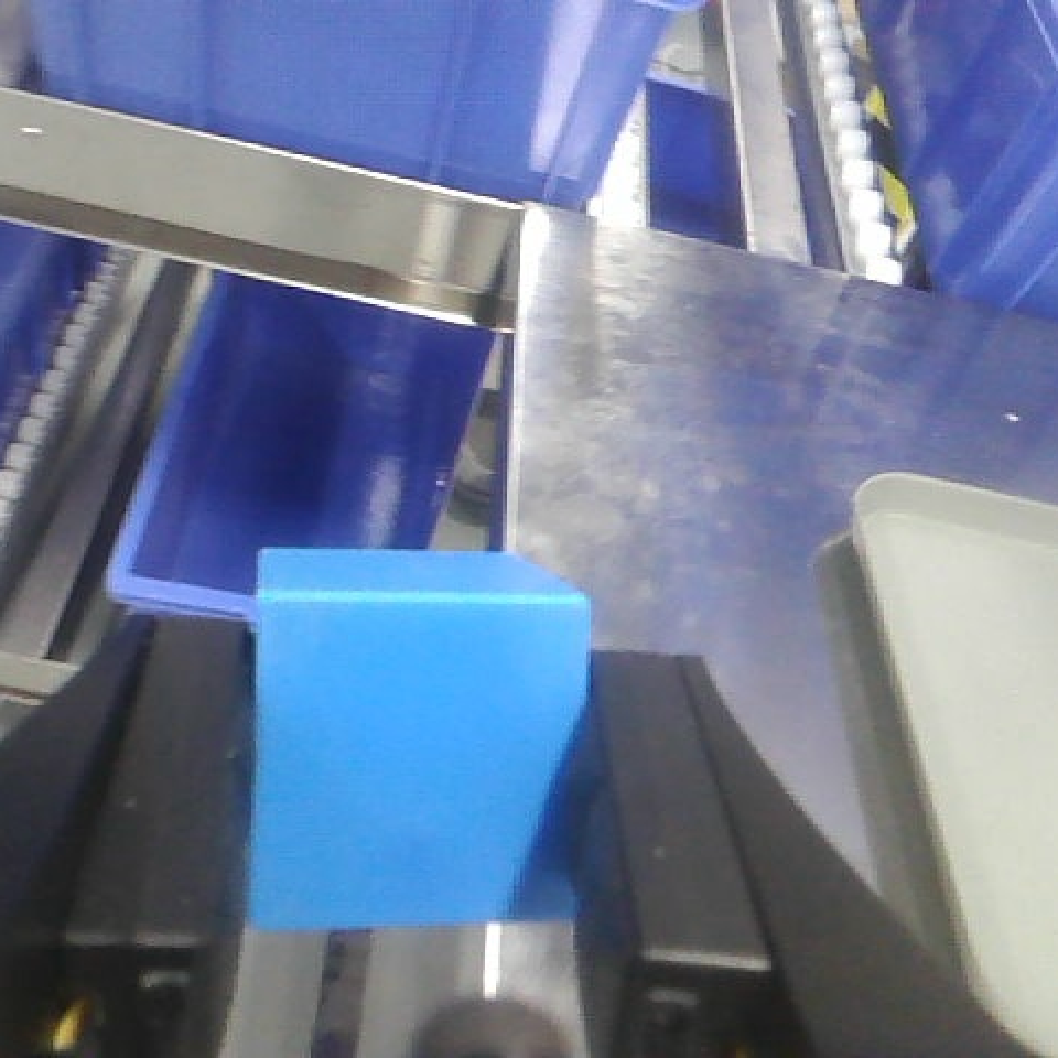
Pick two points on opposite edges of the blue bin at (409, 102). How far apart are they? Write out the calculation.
Actual size ≈ 29.3 cm
Edge pixels: (91, 102), (629, 102)
Size in the image = 629 − 91 = 538 px
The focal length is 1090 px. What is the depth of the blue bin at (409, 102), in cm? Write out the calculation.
Depth = focal length × actual size / size in the image = 1090 × 29.3 / 538 = 59.4 cm
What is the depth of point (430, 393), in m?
1.195
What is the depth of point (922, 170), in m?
0.698
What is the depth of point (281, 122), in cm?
60.3
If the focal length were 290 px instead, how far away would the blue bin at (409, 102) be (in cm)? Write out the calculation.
Depth = focal length × actual size / size in the image = 290 × 29.3 / 538 = 15.8 cm
